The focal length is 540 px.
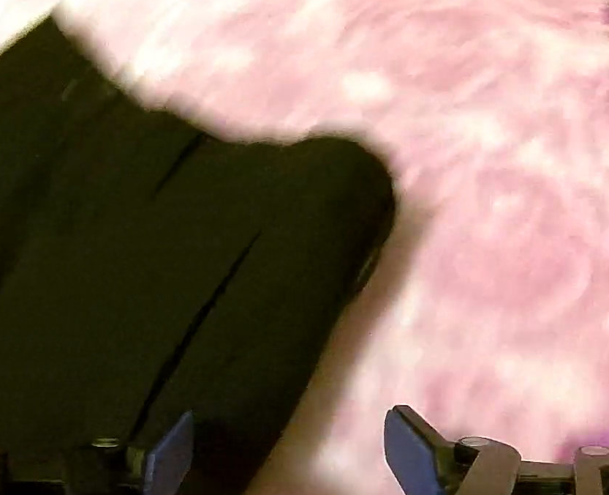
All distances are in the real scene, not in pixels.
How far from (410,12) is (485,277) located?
18.5 centimetres

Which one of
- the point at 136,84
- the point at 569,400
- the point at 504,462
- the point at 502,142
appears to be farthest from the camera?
the point at 136,84

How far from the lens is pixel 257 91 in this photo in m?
0.304

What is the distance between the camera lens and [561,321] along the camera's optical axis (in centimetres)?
19.6

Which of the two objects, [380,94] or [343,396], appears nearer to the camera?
[343,396]

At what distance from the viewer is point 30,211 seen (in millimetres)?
286

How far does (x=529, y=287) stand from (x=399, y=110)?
11.5cm

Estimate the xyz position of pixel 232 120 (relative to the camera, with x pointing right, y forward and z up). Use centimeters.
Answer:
(-3.9, 29.7, 7.1)

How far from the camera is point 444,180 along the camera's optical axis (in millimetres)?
242

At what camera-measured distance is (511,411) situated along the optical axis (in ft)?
0.597

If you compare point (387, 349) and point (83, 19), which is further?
point (83, 19)

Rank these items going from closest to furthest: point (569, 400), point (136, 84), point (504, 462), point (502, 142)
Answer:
point (504, 462)
point (569, 400)
point (502, 142)
point (136, 84)

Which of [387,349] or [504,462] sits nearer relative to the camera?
[504,462]

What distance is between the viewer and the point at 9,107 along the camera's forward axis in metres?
0.348

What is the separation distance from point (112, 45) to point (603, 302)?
1.201 feet

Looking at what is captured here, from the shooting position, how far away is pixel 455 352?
19.8 centimetres

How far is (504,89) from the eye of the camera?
0.857 feet

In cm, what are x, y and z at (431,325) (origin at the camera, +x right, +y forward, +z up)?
(4.9, 20.5, -3.0)

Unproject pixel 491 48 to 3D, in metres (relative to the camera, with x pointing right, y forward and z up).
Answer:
(0.105, 0.278, 0.112)

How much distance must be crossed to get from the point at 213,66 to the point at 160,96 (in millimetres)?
38

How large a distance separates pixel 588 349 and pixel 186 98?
0.258 m

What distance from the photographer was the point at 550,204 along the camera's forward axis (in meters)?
0.223

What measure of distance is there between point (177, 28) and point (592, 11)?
0.283 metres
